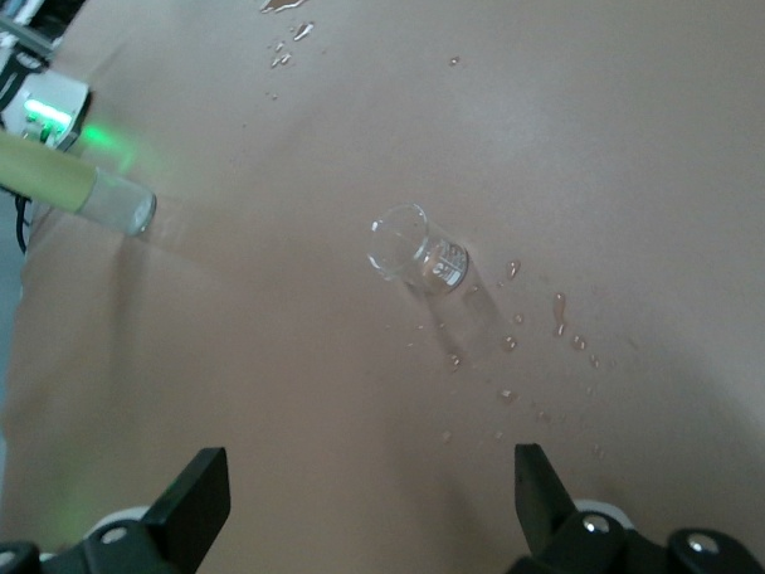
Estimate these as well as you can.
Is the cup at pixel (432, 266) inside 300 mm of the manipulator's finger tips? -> Yes
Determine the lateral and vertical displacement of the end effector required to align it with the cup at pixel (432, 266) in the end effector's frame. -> 33 mm right; 41 mm up
